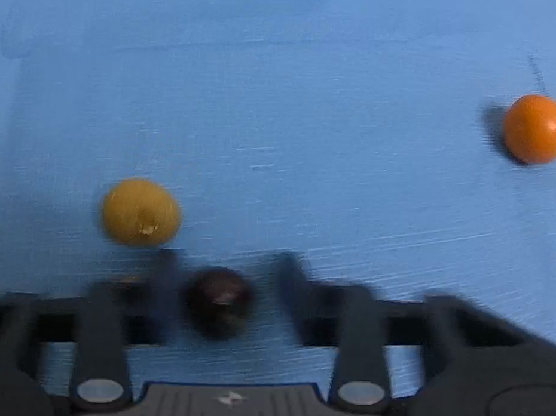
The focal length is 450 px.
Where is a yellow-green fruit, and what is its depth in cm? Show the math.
Pixel: (140, 212)
Opposite edges: (102, 212), (180, 212)
Size in pixels = 180 - 102 = 78 px
Actual size ≈ 2.9 cm
Distance = focal length × actual size / size in pixels = 450 × 2.9 / 78 = 16.7 cm
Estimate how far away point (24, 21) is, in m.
0.21
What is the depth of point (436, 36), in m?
0.23
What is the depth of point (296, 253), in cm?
16.7
